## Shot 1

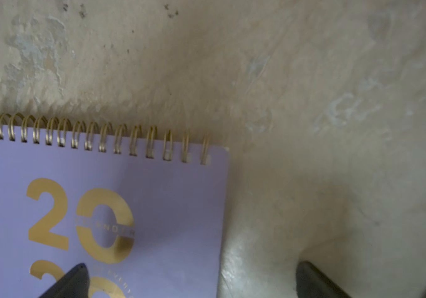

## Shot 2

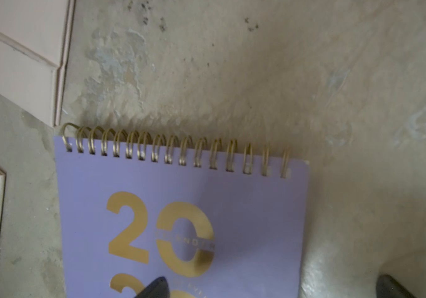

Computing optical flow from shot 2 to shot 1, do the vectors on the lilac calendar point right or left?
left

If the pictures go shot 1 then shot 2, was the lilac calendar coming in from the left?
yes

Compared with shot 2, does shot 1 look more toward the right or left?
right

